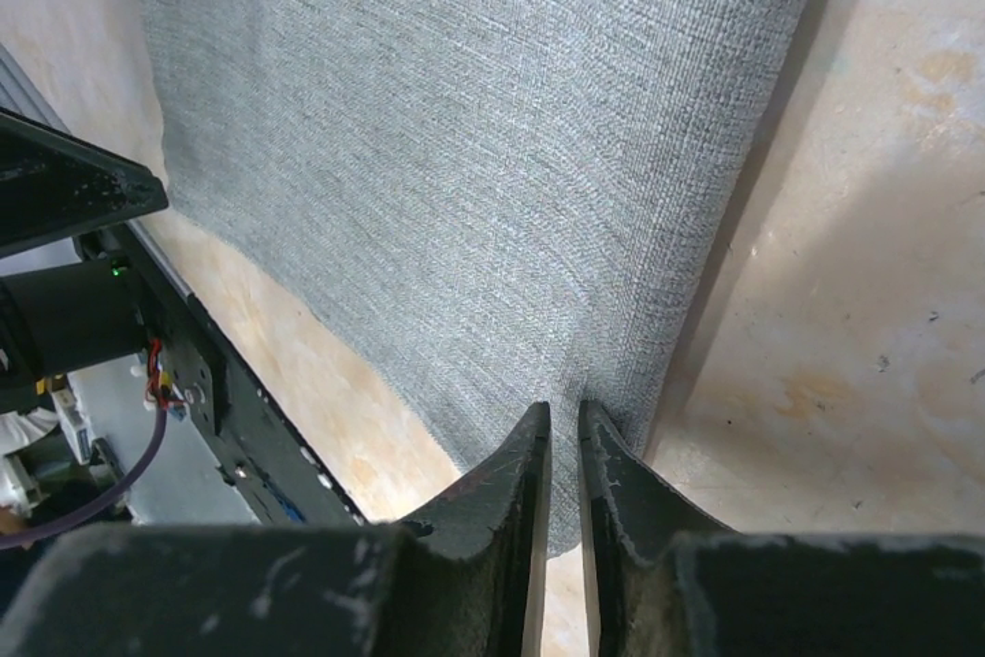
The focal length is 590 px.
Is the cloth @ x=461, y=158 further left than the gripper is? yes
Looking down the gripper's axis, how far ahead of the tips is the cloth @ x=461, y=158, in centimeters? The along-axis distance from the fingertips to the cloth @ x=461, y=158 works out to 5.2 cm.
